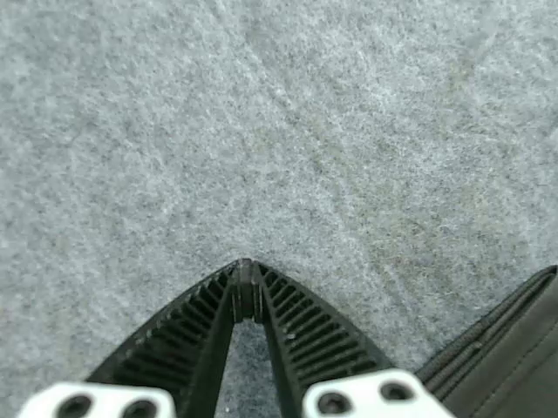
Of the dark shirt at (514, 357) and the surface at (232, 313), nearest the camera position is the surface at (232, 313).
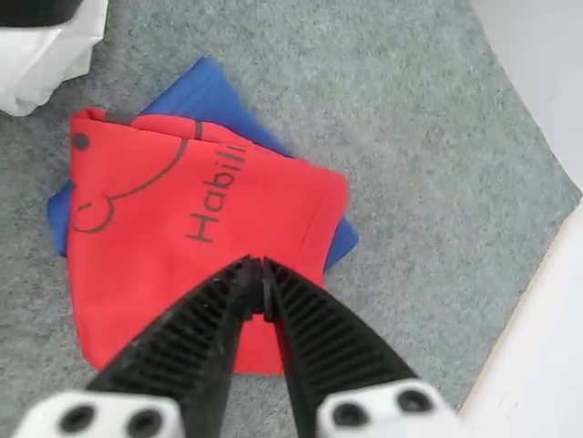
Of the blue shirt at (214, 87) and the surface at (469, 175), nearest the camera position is the blue shirt at (214, 87).
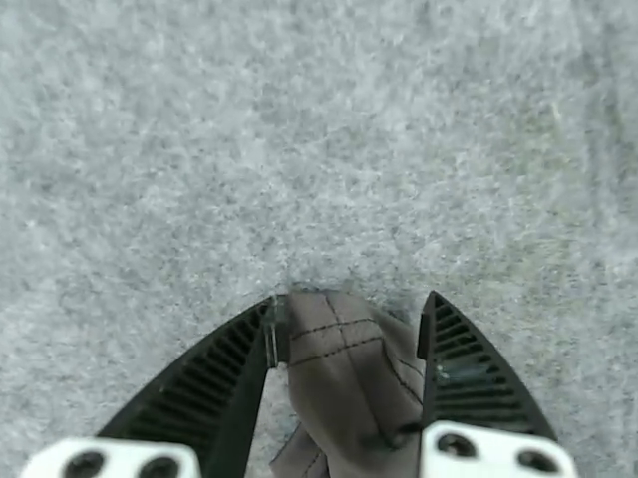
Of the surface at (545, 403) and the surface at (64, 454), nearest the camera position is the surface at (64, 454).
